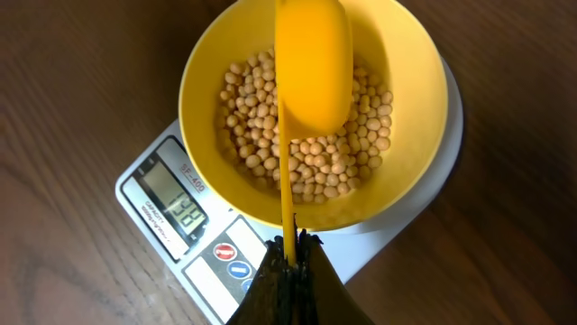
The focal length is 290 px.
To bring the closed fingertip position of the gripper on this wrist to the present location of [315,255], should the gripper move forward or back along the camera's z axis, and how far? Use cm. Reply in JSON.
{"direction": "back", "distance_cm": 1.7}

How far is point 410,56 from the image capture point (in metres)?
0.137

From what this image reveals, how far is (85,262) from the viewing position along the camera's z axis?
21.4 centimetres

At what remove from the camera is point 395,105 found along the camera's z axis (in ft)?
0.522

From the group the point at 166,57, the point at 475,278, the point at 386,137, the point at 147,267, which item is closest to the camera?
the point at 386,137

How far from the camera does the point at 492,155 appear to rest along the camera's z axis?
199 mm

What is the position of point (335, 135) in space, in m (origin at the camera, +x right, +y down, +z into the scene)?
(0.028, -0.014, 0.165)

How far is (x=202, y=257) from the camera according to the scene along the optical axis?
0.189 meters

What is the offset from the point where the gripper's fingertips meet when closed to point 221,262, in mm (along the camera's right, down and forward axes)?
(-41, 30, 92)

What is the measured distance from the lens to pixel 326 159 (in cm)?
16.3

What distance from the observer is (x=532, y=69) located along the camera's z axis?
206 mm

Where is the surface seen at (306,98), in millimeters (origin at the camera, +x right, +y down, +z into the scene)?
(8, -24, 116)

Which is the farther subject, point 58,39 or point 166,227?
point 58,39

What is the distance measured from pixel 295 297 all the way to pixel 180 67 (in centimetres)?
21.3

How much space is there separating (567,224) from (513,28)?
14.0 cm

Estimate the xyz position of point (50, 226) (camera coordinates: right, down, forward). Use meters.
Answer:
(-0.179, 0.050, 0.220)

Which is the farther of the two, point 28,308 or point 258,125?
point 28,308

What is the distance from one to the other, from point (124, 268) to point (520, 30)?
1.099 ft

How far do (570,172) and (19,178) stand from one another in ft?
1.315

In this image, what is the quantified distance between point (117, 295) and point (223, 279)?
86mm

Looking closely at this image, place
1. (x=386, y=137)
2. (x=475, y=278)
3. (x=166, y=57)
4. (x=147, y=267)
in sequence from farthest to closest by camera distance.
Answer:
(x=166, y=57) > (x=147, y=267) > (x=475, y=278) > (x=386, y=137)

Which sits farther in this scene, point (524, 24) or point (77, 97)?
point (77, 97)

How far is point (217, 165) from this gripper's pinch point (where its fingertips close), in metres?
0.069

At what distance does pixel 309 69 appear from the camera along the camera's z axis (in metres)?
0.115

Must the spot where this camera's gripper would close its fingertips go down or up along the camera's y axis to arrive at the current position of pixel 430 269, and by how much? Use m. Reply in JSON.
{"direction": "down", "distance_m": 0.037}

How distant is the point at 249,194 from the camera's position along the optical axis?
0.147 metres

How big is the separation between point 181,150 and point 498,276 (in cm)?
22.4
